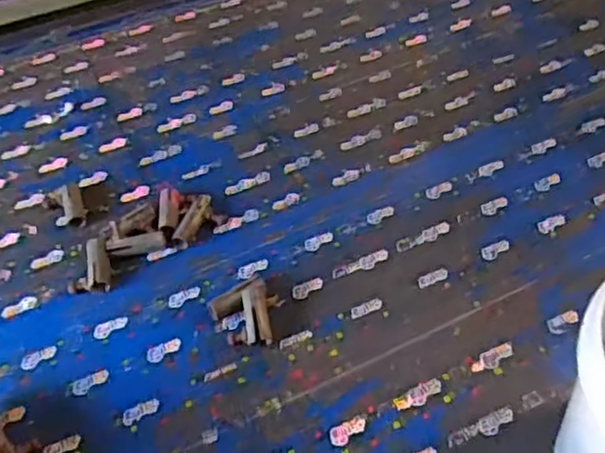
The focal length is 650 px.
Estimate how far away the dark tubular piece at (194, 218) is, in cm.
71.4
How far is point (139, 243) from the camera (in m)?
0.683
